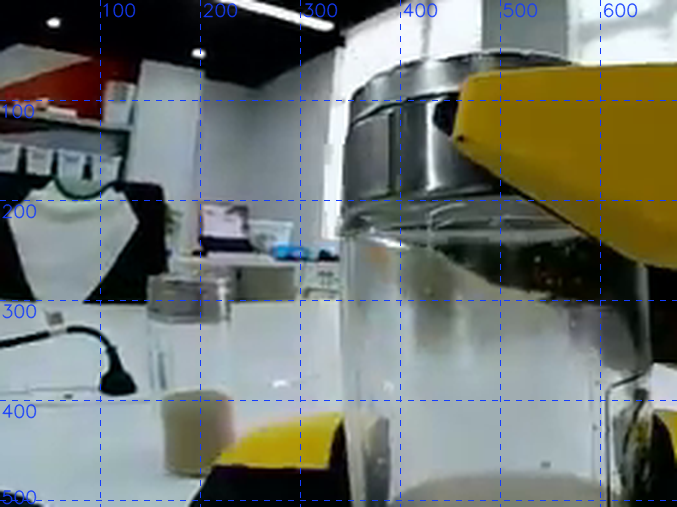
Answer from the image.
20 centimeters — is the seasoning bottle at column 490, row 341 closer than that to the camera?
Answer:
yes
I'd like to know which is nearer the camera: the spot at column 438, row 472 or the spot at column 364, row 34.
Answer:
That's the spot at column 438, row 472.
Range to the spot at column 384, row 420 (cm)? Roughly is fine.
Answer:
Approximately 9 centimeters.
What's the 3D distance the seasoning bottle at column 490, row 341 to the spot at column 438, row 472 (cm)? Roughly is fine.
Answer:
~2 centimeters
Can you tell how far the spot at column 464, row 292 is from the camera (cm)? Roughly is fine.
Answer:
Somewhere near 8 centimeters.
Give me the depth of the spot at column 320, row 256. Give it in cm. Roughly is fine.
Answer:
About 367 centimeters from the camera.
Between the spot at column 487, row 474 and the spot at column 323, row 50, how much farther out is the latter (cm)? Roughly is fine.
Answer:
Close to 458 centimeters.
